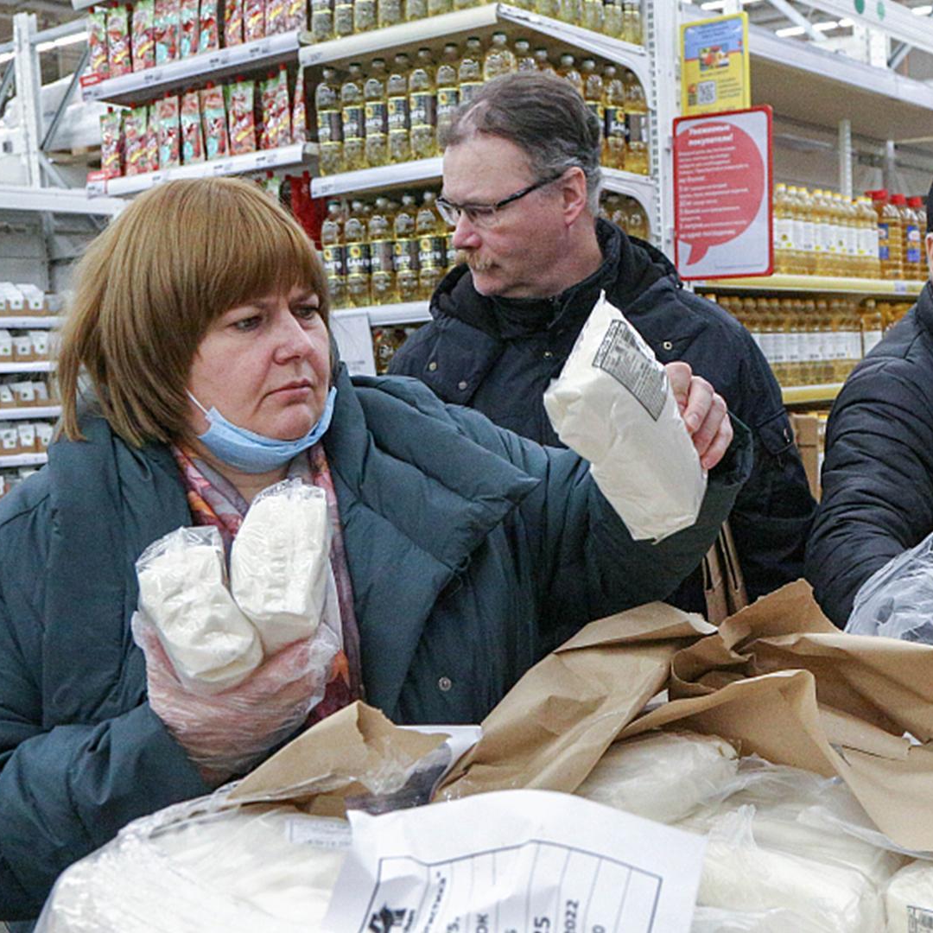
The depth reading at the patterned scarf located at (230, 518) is six feet.
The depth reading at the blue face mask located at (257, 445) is six feet.
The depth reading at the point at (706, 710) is five feet.
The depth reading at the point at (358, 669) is six feet.
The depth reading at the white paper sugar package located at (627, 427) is five feet.
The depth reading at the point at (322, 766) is five feet.
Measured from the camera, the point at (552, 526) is six feet away.
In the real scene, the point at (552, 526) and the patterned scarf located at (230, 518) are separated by one foot, point to point.
